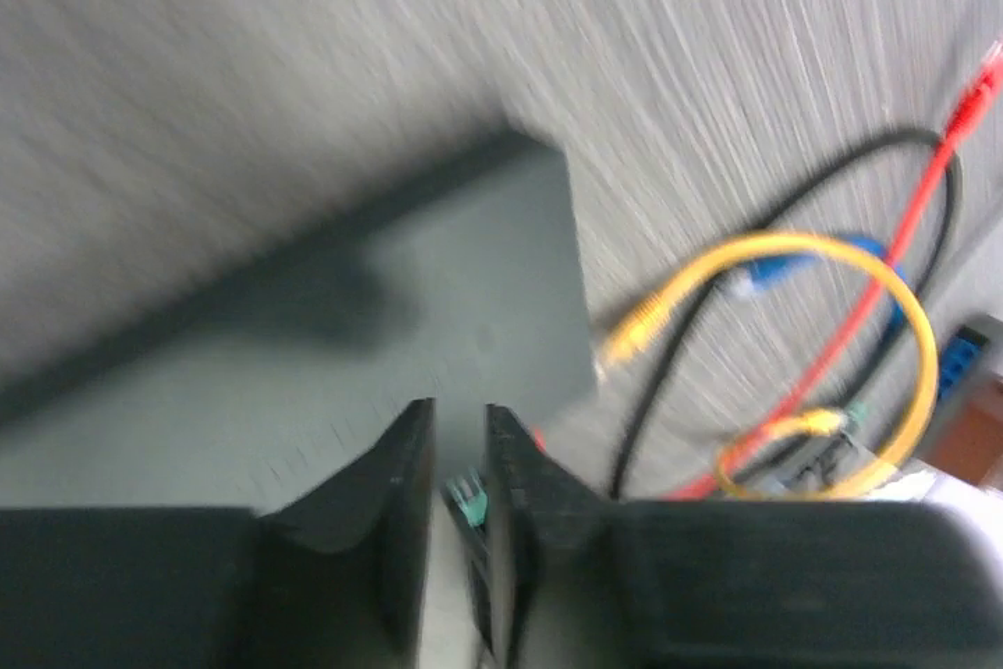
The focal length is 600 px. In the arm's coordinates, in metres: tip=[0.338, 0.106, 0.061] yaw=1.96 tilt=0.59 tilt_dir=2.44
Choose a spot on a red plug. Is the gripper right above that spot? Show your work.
Red plug: at (982, 91)
Where the gripper would land: (412, 360)
Error right in the picture ≈ 0.286 m
Error up in the picture ≈ 0.038 m
Picture right, in the arm's axes = (cos(yaw), sin(yaw)) = (cos(1.96), sin(1.96)) = (-0.379, 0.925)
Picture up, in the arm's axes = (-sin(yaw), cos(yaw)) = (-0.925, -0.379)
Move = error right × picture right + error up × picture up = 0.286 × (-0.379, 0.925) + 0.038 × (-0.925, -0.379) = (-0.144, 0.250) m
New position = tip + move = (0.338, 0.106) + (-0.144, 0.250) = (0.194, 0.356) m
Length of the move = √((-0.144)² + 0.250²) = 0.289 m
Lined up (within 0.02 m)? 0.289 ≥ 0.02, so no
